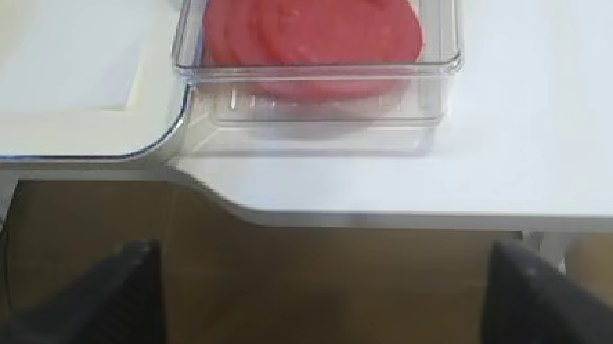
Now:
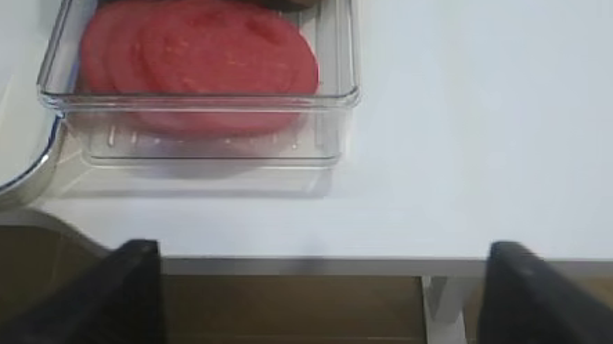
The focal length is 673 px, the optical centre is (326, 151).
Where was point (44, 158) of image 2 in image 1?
[179, 123]
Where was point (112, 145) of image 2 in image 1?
[234, 109]
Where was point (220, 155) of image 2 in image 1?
[330, 116]
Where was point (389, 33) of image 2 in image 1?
out of view
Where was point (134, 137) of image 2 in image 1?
[253, 101]
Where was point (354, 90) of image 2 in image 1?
[457, 56]
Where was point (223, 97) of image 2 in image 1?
[333, 67]
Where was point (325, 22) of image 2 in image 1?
out of view
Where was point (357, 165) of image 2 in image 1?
[460, 125]
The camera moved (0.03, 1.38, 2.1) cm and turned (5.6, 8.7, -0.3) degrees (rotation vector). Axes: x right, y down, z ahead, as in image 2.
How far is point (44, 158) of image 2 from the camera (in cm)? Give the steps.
In image 1: (179, 123)
Lens distortion: small
Without the rotation = (179, 123) rotated by (-5.6, -8.7, 0.3) degrees = (67, 188)
Shift in y = 188 - 158 = 30 px
Pixels from centre = 188 - 151 = 37 px
Depth = (focal length * move down - pixels from centre * move ahead) / shift = (673 * 1.38 - 37 * 2.1) / 30 = (928.74 - 77.7) / 30 = 851.04 / 30 = 28.4 cm
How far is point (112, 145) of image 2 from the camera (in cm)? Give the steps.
In image 1: (234, 109)
Lens distortion: small
Without the rotation = (234, 109) rotated by (-5.6, -8.7, 0.3) degrees = (127, 174)
Shift in y = 174 - 145 = 29 px
Pixels from centre = 174 - 151 = 23 px
Depth = (focal length * move down - pixels from centre * move ahead) / shift = (673 * 1.38 - 23 * 2.1) / 29 = (928.74 - 48.3) / 29 = 880.44 / 29 = 30.4 cm
